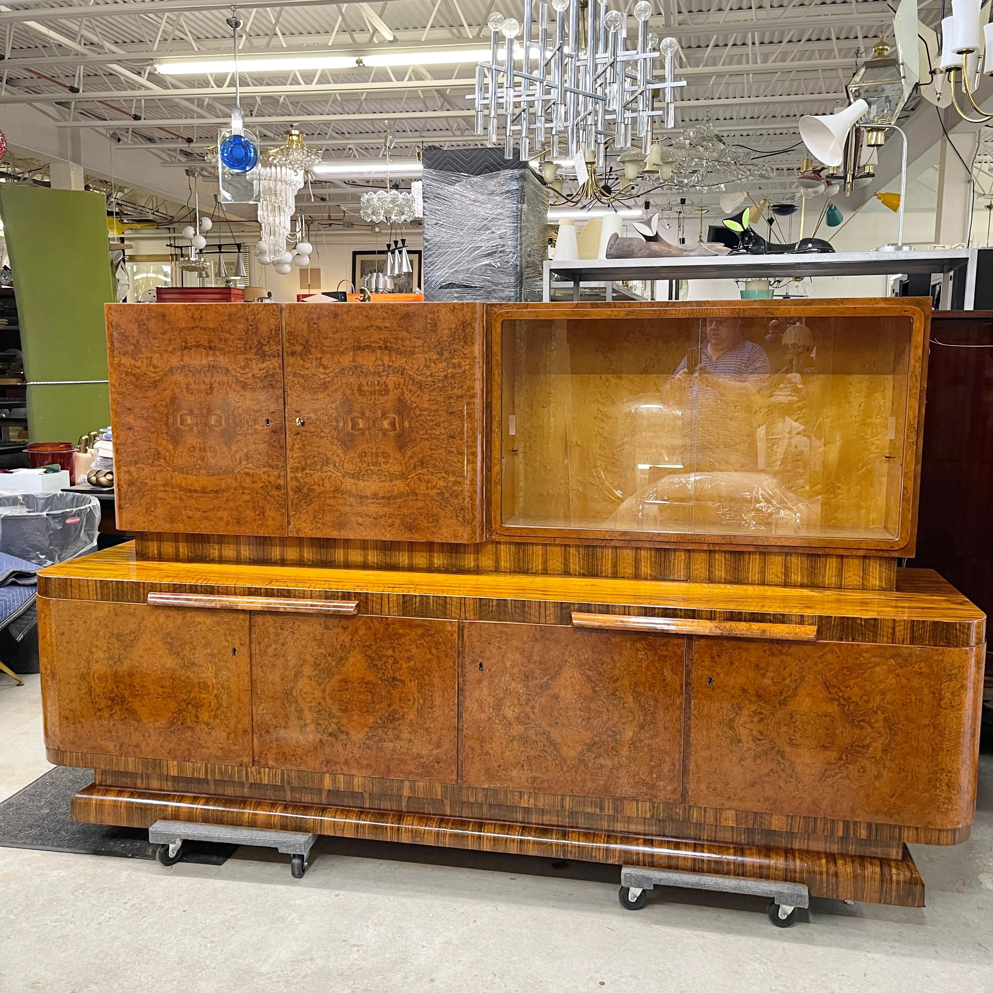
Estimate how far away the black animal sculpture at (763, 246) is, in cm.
297.5
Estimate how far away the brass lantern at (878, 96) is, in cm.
335.7
